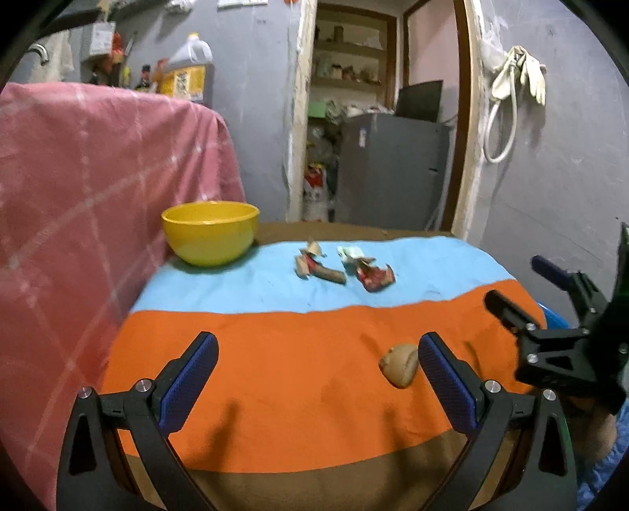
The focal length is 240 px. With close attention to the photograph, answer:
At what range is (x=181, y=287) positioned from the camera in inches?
9.73

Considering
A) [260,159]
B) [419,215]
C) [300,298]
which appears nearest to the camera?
[300,298]

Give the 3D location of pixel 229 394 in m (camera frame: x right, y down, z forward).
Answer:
(-0.061, 0.092, 0.146)

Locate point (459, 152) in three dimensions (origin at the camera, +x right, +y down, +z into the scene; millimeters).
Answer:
(622, -487, 828)

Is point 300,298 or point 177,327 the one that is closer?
point 177,327

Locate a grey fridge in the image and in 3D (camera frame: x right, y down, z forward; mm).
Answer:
(393, 165), at (393, -504, 1108)

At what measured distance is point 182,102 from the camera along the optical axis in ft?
0.995

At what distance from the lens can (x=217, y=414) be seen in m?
0.132

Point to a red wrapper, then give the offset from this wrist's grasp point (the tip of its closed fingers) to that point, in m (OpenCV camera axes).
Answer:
(369,269), offset (0.066, -0.029, 0.158)

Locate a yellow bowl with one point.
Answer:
(210, 232)

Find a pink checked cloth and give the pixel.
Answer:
(98, 177)

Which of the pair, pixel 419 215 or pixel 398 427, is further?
pixel 419 215

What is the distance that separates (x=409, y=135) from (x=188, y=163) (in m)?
1.080

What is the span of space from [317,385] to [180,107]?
0.443m

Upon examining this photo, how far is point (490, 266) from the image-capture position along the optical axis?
0.295 metres

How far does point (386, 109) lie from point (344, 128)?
644mm

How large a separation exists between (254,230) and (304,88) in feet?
1.915

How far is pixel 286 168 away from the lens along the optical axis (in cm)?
72.8

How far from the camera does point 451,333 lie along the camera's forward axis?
7.90 inches

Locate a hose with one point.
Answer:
[513,98]

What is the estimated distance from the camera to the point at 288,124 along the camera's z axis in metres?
0.661

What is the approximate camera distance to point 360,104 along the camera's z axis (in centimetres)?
172.6
